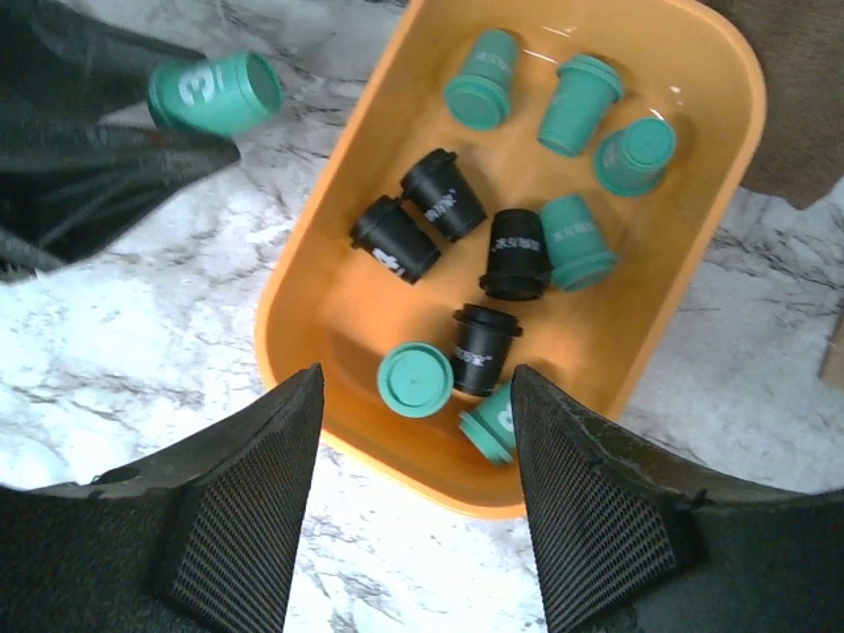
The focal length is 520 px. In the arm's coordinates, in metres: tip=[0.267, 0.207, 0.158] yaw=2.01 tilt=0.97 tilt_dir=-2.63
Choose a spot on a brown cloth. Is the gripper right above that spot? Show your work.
Brown cloth: pixel (795, 36)
Going straight down, the gripper lands at: (434, 376)
Offset right in the image ≈ 0.156 m
Offset up in the image ≈ 0.143 m
Image right, in the arm's axes = (cos(yaw), sin(yaw)) = (cos(2.01), sin(2.01)) = (-0.425, 0.905)
Image up, in the arm's axes = (-sin(yaw), cos(yaw)) = (-0.905, -0.425)
Move = offset right * image right + offset up * image up = 0.156 * (-0.425, 0.905) + 0.143 * (-0.905, -0.425) = (-0.196, 0.080) m
Goal = tip + move = (0.267, 0.207) + (-0.196, 0.080) = (0.071, 0.287) m
Length of the move = sqrt((-0.196)^2 + 0.080^2) = 0.212 m
Lined up (within 0.02 m)? 0.212 >= 0.02, so no
